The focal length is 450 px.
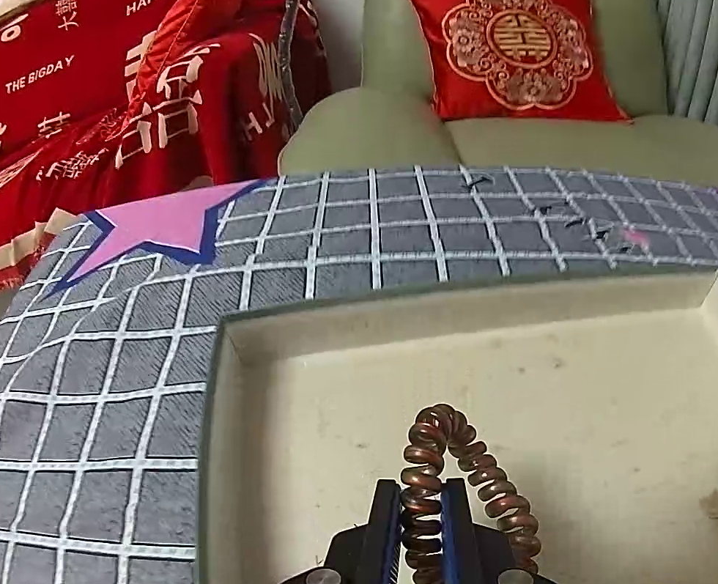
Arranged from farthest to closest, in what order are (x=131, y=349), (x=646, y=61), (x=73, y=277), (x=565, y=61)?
(x=646, y=61) > (x=565, y=61) > (x=73, y=277) > (x=131, y=349)

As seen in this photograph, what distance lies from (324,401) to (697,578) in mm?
179

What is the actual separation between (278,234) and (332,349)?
0.397 ft

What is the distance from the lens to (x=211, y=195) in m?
0.375

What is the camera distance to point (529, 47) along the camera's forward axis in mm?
748

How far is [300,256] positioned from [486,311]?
0.124m

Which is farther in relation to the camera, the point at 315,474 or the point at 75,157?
the point at 75,157

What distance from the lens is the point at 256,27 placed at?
903 millimetres

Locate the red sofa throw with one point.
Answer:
(50, 89)

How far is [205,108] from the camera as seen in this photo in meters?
0.648

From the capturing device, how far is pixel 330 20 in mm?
1216

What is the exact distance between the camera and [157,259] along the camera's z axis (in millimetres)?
302

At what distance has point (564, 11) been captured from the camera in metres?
0.753

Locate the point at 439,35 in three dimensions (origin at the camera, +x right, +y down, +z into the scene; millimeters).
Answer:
(136, -513, 780)

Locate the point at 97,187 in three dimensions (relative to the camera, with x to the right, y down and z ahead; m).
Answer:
(-0.489, -0.215, 0.733)

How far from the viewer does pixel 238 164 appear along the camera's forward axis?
707 mm

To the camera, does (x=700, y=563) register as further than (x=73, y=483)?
No

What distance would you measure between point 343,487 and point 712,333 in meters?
0.230
